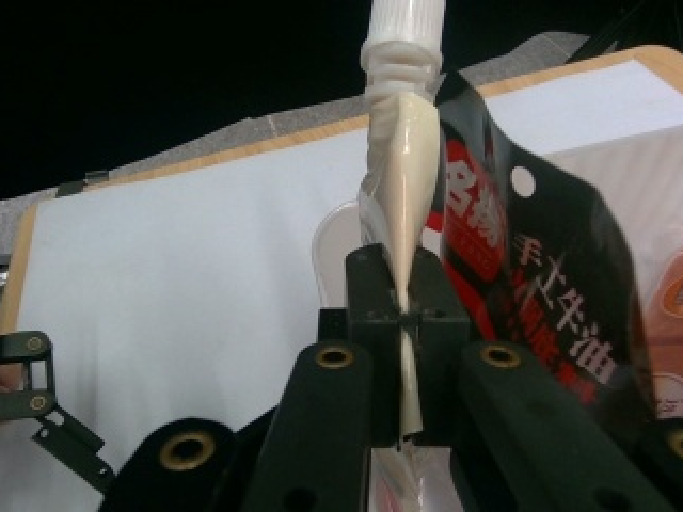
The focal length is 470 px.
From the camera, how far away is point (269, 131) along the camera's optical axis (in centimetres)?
127.1

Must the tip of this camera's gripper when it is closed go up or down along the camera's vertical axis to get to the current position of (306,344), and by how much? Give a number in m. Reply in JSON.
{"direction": "down", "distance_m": 0.043}

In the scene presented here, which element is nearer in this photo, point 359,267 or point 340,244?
point 359,267

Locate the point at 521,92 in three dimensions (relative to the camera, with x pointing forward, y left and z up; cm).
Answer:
(37.8, -14.8, 13.4)

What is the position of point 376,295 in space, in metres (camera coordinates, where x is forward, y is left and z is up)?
(0.087, -0.007, -0.007)

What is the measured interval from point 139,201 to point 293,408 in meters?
0.325

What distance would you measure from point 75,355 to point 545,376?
28.2 cm

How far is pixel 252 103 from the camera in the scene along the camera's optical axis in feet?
3.796

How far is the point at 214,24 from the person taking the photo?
0.965m

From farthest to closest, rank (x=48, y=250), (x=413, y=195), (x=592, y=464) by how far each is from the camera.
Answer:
1. (x=48, y=250)
2. (x=413, y=195)
3. (x=592, y=464)

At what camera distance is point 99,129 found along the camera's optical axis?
1.073 metres

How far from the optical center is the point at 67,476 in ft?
0.762

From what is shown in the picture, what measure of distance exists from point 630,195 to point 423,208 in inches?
7.15

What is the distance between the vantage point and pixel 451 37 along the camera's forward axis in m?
1.223

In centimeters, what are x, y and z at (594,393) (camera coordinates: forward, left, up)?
(9.8, -5.4, -2.9)

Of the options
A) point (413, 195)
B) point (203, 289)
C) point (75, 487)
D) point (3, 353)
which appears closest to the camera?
point (413, 195)

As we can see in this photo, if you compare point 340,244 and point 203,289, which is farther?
point 203,289

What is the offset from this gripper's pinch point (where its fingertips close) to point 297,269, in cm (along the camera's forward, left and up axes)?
(17.9, 3.7, -0.2)

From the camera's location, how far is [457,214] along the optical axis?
0.157 meters

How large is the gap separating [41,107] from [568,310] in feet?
3.853

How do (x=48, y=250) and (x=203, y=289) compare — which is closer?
(x=203, y=289)

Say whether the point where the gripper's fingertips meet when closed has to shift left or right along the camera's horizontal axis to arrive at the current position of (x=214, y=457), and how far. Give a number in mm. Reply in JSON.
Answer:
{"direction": "left", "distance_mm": 25}

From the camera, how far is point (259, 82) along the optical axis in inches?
43.92

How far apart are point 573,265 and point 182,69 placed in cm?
108.5

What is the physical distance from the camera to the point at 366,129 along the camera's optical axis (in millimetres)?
370

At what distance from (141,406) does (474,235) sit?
0.656 feet

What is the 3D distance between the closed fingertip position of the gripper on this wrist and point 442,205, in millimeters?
63
